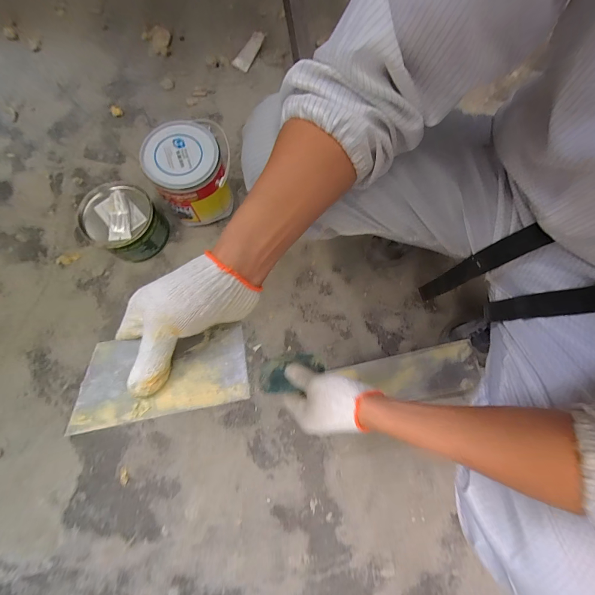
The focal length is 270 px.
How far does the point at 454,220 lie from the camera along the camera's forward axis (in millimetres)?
385

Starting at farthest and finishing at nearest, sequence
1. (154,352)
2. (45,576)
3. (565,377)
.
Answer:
(45,576)
(565,377)
(154,352)

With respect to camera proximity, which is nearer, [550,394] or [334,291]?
[550,394]

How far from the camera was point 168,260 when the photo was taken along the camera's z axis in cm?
66.3

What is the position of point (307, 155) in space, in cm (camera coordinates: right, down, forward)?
(0.9, -12.8, 24.8)

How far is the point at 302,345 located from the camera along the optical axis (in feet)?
2.075

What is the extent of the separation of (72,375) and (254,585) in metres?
0.564

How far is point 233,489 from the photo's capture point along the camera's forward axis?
0.558 metres

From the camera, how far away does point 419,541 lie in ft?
1.801

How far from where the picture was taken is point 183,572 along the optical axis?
524 millimetres

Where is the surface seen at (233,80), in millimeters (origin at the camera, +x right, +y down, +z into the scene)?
(-187, -629, 795)

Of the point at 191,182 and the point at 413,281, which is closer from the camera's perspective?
the point at 191,182

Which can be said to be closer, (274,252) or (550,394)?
(274,252)

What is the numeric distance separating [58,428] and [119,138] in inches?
28.41

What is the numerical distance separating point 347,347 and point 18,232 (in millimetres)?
841

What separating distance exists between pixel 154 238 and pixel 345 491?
691mm

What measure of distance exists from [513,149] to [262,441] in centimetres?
64.0

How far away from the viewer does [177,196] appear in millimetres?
560

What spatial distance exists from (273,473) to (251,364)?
0.748 ft

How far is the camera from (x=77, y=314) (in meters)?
0.632

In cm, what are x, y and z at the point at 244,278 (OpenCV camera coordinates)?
(-4.7, -1.6, 24.0)

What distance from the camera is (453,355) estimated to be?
1.908ft

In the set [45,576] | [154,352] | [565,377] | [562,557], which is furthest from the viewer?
[45,576]
